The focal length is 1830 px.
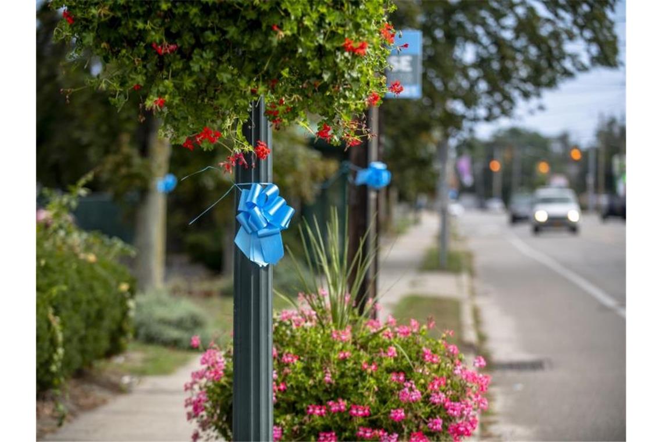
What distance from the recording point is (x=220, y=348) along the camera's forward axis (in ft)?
34.8

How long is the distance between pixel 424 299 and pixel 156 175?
609 centimetres

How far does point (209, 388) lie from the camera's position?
979 cm

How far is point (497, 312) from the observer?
28.6 metres

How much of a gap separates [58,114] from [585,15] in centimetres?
1290

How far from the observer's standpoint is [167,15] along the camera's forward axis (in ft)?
21.0

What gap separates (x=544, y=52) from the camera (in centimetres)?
3258

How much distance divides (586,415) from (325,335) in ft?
18.7

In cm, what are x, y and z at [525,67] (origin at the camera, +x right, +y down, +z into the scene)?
(366, -289, 3451)

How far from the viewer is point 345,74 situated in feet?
21.4

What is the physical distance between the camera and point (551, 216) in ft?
245

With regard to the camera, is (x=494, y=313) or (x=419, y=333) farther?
(x=494, y=313)

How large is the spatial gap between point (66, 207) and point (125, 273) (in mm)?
895

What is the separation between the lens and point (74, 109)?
29231mm

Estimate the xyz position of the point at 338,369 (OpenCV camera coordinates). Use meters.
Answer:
(0.03, 0.75, 9.30)

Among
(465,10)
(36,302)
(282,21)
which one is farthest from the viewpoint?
(465,10)

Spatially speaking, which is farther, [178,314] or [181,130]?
[178,314]

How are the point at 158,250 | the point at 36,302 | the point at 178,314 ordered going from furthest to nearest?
the point at 158,250
the point at 178,314
the point at 36,302

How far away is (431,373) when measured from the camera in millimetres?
9357

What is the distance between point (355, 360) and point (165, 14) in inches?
133

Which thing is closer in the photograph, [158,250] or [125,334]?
[125,334]

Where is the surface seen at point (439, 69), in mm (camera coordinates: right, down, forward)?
(1955, -2745, 33130)

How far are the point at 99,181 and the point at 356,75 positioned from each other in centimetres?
3319
